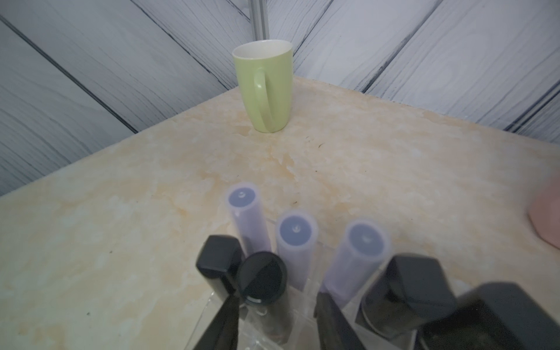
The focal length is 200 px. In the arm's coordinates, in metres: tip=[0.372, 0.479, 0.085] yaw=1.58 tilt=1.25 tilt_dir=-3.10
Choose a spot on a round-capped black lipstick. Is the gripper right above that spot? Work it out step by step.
Round-capped black lipstick: at (262, 279)
Going straight down, the gripper lands at: (278, 298)
Offset right in the picture ≈ -0.004 m
Offset up in the picture ≈ 0.000 m
Picture right, in the arm's axes = (cos(yaw), sin(yaw)) = (cos(1.58), sin(1.58)) = (-0.009, 1.000)
Picture up, in the arm's axes = (-sin(yaw), cos(yaw)) = (-1.000, -0.009)
Move = offset right · picture right + offset up · picture up = -0.004 · (-0.009, 1.000) + 0.000 · (-1.000, -0.009) = (0.000, -0.004) m
New position = tip + move = (0.372, 0.479) + (0.000, -0.004) = (0.372, 0.475) m
Length of the move = √(0.000² + (-0.004)²) = 0.004 m
Lined up (within 0.02 m)? 0.004 < 0.02, so yes
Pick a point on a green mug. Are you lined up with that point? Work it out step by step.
Green mug: at (263, 91)
Going straight down, the gripper lands at: (278, 298)
Offset right in the picture ≈ -0.017 m
Offset up in the picture ≈ 0.215 m
Picture right, in the arm's axes = (cos(yaw), sin(yaw)) = (cos(1.58), sin(1.58)) = (-0.009, 1.000)
Picture up, in the arm's axes = (-sin(yaw), cos(yaw)) = (-1.000, -0.009)
Move = offset right · picture right + offset up · picture up = -0.017 · (-0.009, 1.000) + 0.215 · (-1.000, -0.009) = (-0.215, -0.019) m
New position = tip + move = (0.372, 0.479) + (-0.215, -0.019) = (0.157, 0.460) m
Length of the move = √((-0.215)² + (-0.019)²) = 0.216 m
Lined up (within 0.02 m)? 0.216 ≥ 0.02, so no
